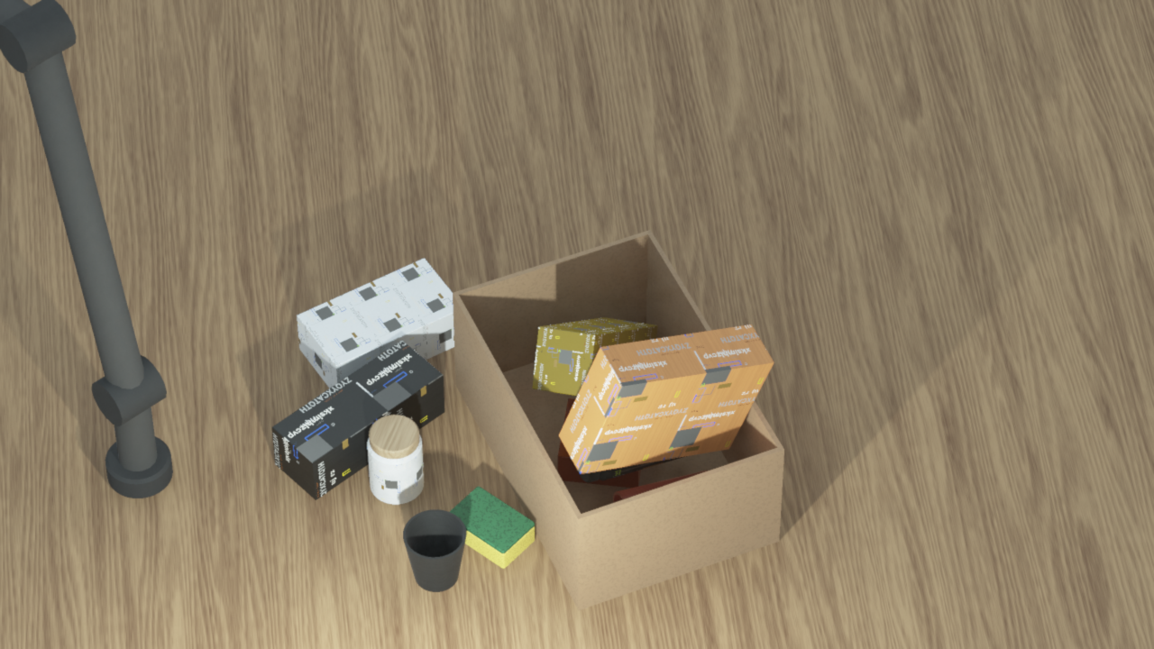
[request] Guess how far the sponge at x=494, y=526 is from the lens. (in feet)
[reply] 15 ft.
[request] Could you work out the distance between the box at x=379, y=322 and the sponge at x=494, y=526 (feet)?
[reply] 1 ft.
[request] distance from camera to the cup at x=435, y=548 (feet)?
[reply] 15 ft.
